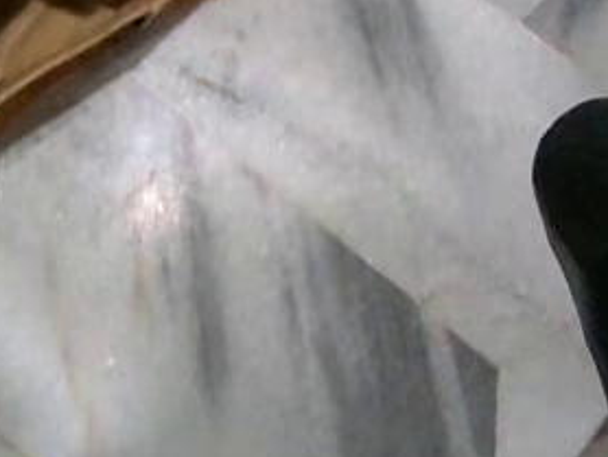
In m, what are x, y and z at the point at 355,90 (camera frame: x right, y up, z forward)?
(0.048, 0.130, 0.827)

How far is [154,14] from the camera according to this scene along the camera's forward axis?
0.73m

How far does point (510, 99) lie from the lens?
2.851 ft

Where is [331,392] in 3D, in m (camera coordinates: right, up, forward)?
(0.021, -0.134, 0.759)

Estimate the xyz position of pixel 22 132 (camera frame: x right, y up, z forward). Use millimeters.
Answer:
(-242, 82, 733)

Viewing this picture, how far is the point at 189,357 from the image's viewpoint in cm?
73.3

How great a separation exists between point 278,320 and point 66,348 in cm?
17.8

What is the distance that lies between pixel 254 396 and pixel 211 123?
23.8 cm

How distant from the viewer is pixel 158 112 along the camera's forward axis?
0.77 meters

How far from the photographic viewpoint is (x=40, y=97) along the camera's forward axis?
74.3 cm

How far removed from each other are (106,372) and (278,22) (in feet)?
1.17

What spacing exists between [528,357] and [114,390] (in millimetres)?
361

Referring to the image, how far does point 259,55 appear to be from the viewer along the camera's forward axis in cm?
80.8

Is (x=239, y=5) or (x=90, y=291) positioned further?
(x=239, y=5)

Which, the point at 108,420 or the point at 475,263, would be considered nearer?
the point at 108,420

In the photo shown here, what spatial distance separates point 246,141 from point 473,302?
0.808ft

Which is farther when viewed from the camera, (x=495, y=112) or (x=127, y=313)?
(x=495, y=112)

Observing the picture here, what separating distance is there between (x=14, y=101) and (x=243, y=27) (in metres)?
0.23

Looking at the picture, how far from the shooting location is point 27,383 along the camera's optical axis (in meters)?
0.69

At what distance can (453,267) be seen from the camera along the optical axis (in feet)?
2.67

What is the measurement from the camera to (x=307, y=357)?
760mm
